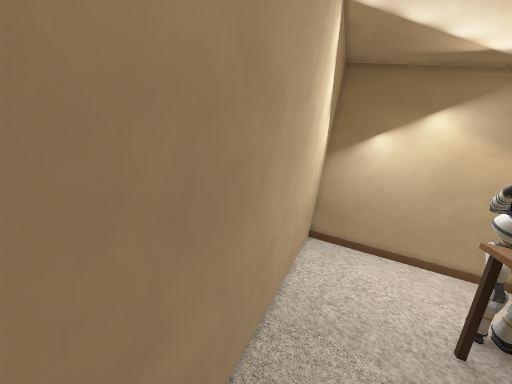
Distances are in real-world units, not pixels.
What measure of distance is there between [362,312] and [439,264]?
173.9 cm

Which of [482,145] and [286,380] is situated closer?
[286,380]

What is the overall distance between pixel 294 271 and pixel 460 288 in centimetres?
187.1

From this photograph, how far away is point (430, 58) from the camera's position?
8.369ft

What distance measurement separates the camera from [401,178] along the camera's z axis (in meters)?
2.94

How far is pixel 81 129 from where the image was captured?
295 mm

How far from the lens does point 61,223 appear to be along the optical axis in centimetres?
29.8

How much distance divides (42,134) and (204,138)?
12.22 inches

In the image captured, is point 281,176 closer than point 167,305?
No

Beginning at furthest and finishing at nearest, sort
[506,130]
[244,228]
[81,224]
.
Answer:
[506,130], [244,228], [81,224]

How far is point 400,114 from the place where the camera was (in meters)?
2.86

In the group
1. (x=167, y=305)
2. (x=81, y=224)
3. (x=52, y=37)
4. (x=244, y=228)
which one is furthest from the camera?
(x=244, y=228)

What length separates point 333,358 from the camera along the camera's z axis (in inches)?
54.66

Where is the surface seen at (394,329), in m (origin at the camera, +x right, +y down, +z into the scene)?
(1.012, 1.005, 1.730)

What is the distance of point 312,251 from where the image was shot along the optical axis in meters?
2.91

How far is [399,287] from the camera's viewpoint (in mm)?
2367

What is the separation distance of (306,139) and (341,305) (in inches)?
53.23

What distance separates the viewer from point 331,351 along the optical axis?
143.7 cm

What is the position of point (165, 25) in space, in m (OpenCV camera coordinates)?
(-0.144, -0.265, 0.377)

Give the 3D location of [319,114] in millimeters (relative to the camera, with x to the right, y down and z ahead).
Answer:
(533, -650, 1985)

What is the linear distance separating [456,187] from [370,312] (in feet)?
6.37

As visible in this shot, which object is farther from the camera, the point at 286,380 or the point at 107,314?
the point at 286,380

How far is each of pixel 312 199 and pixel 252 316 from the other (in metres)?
1.82
